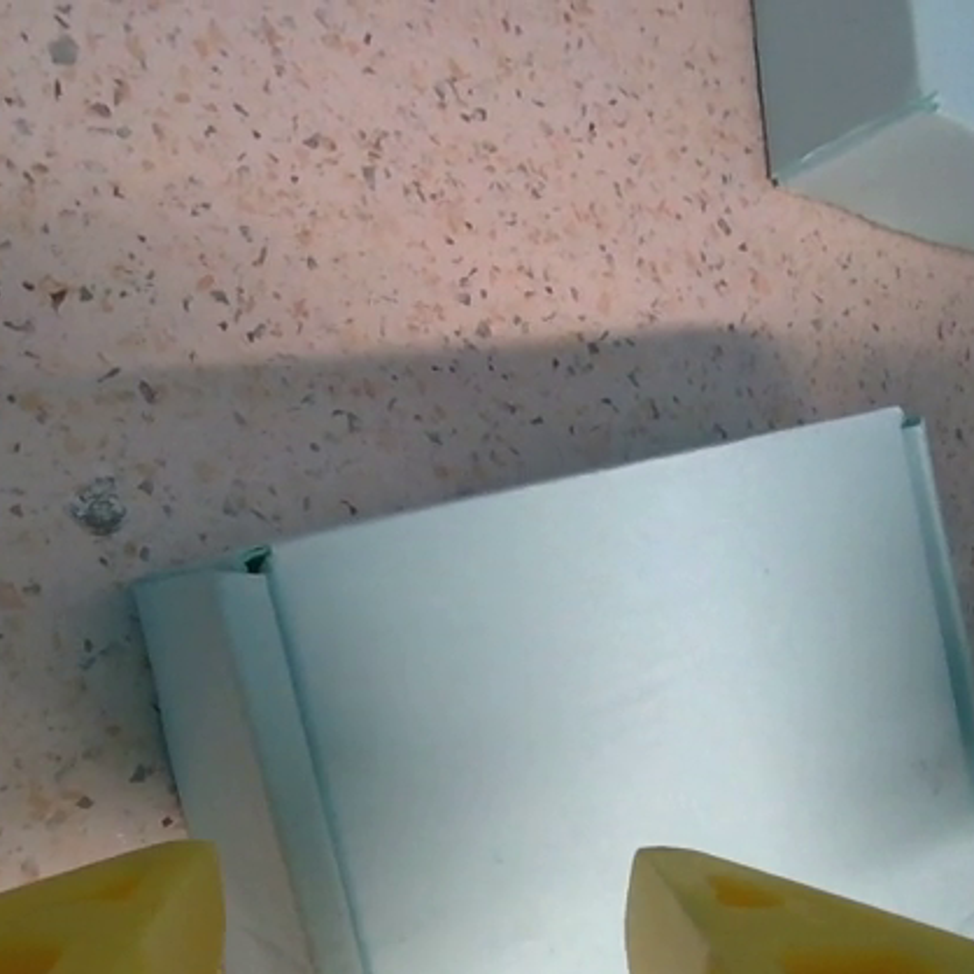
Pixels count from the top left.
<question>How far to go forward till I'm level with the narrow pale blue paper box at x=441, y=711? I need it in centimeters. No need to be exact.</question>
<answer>3cm forward.</answer>
